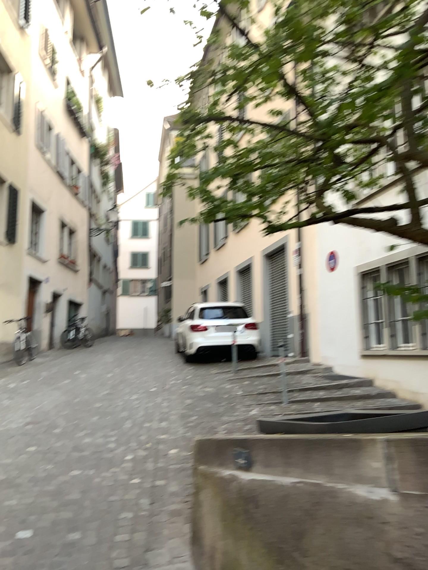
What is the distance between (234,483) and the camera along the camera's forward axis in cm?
215

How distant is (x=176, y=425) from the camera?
497cm

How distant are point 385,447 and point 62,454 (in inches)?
136

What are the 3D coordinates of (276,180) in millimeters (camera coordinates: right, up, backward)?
(297, 498, -2301)

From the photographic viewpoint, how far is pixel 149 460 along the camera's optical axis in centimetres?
398

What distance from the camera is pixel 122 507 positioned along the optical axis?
3115 mm

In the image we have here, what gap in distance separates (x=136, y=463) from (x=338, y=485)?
2734 millimetres

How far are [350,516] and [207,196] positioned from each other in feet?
5.34

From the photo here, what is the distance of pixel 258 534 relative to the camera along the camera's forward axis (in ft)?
6.42

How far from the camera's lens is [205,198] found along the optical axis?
100.0 inches

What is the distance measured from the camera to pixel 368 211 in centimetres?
248

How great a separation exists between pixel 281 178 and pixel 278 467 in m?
1.30

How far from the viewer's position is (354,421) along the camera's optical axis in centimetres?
228

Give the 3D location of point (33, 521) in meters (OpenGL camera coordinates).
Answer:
(-1.13, -1.48, -2.96)

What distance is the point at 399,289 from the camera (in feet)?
7.32

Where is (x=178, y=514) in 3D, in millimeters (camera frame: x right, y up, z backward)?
(-230, -1453, -2996)
